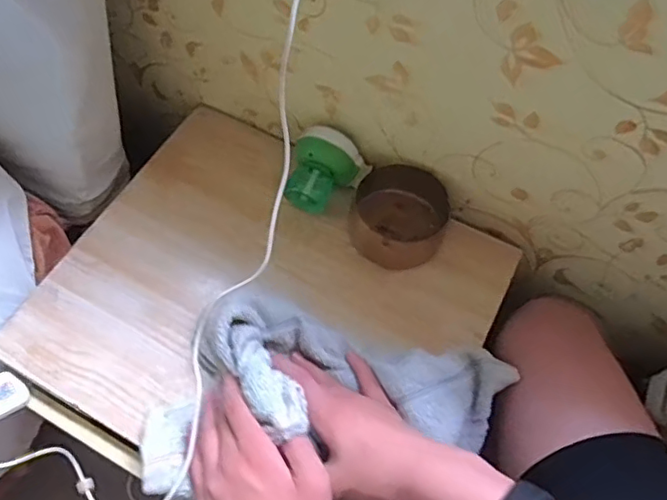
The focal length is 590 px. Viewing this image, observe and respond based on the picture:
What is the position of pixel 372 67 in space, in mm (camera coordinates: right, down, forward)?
(34, -164, 536)

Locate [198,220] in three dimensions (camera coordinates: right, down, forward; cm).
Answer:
(-14.1, -3.0, 60.7)

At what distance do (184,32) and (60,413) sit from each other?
39.2cm

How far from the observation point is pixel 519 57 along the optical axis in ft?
1.513

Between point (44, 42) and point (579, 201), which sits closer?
point (44, 42)

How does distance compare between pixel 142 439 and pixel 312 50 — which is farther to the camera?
pixel 312 50

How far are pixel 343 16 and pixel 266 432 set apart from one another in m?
0.348

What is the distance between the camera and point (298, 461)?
1.414 ft

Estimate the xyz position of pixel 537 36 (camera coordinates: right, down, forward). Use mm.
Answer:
(147, -155, 441)

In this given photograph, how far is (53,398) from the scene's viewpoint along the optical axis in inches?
20.07

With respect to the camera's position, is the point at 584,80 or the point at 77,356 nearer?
the point at 584,80

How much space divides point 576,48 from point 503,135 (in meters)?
0.105

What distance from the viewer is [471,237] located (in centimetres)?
61.6

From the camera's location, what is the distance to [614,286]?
0.604 meters

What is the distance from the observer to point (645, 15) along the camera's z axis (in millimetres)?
396

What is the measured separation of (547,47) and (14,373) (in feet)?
1.690

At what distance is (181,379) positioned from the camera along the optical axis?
0.519 m

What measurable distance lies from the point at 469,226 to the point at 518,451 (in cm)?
22.8

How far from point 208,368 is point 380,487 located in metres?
0.187

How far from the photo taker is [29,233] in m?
0.572

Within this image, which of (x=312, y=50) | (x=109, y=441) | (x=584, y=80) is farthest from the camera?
(x=312, y=50)

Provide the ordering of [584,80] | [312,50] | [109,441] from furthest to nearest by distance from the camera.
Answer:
1. [312,50]
2. [109,441]
3. [584,80]

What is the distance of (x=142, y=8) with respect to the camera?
0.605 metres
